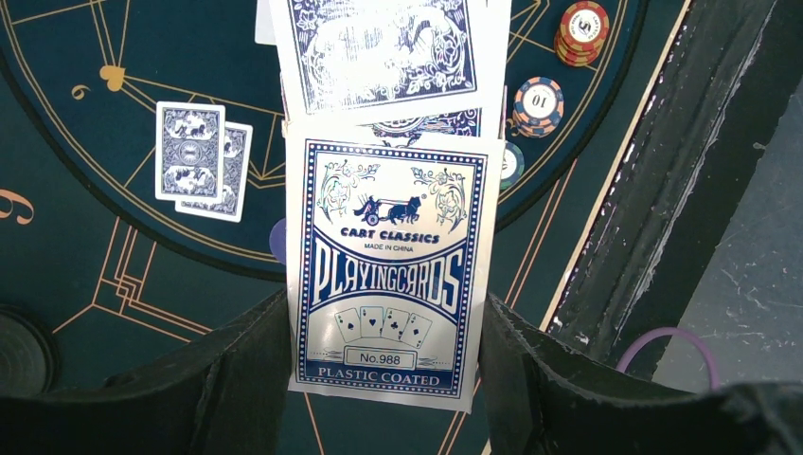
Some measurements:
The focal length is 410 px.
(1) Which one is farther, camera-wise: the blue-backed card seen at (187, 122) or the blue playing-card box seen at (391, 204)?
Solution: The blue-backed card
(2) What's the physical length of the blue-backed card seen at (187, 122) (cm)?
Solution: 8.8 cm
(3) would the blue-backed card seen at (187, 122) be more than 4 cm across
(yes/no)
Solution: Yes
